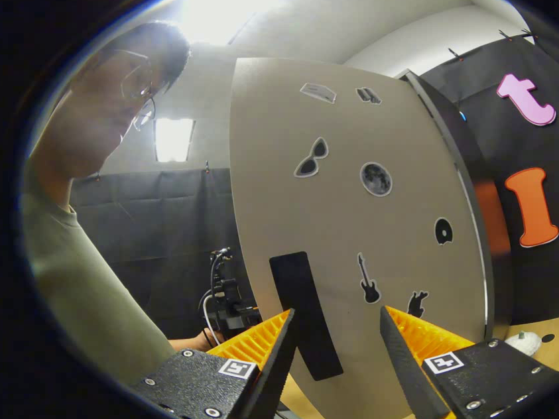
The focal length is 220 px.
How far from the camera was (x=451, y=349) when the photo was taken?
54mm

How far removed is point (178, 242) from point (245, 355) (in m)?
1.211

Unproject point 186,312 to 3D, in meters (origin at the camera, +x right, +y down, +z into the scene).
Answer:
(-0.545, 0.608, 0.953)

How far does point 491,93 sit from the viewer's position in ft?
1.055

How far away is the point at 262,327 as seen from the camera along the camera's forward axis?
0.364ft

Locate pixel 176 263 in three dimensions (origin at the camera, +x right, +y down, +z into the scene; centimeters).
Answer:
(-60.2, 33.1, 107.5)

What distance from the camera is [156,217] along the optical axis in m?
1.118

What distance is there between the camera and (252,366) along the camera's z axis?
0.068 meters

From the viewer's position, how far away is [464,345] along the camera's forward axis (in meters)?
0.051

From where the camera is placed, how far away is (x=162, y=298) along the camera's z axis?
3.027 ft

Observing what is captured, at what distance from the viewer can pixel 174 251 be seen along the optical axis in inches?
43.37

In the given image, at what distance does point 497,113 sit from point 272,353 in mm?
823

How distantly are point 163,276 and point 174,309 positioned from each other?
20.2 cm

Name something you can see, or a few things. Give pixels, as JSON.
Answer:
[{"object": "green sleeve", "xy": [86, 288]}, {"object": "cabinet door", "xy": [359, 235]}]
